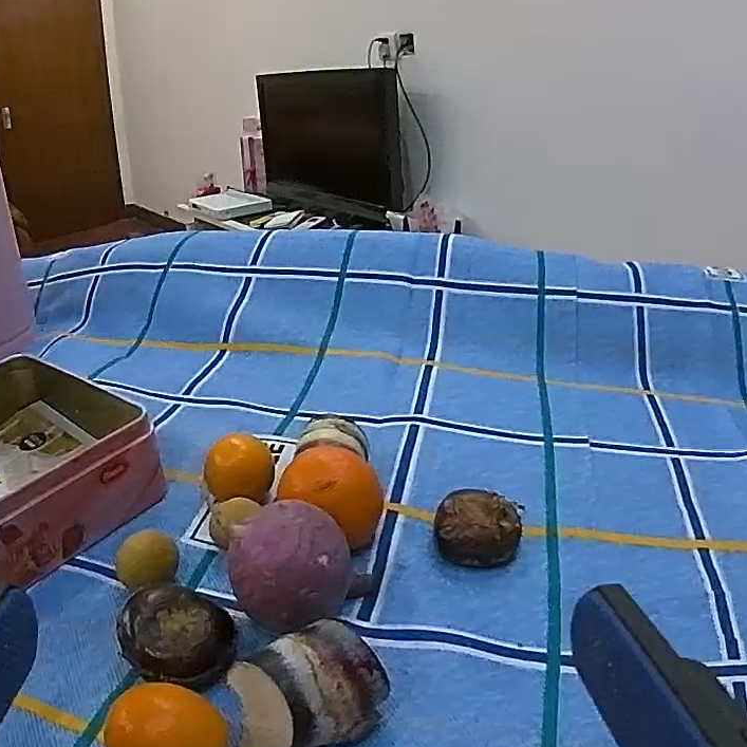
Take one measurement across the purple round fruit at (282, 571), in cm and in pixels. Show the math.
Physical span: about 4.6 cm
Endpoints: (236, 599), (344, 535)
Span in pixels = sqrt((344 - 236)^2 + (599 - 535)^2) = 126 px
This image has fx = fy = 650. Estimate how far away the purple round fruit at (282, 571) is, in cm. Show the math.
Depth = focal length * physical span / span in pixels = 650 * 4.6 / 126 = 23.7 cm
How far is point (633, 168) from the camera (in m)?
1.29
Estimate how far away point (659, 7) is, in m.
1.06
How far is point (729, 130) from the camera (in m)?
1.04
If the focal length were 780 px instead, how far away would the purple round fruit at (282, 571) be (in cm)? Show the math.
Depth = focal length * physical span / span in pixels = 780 * 4.6 / 126 = 28.5 cm
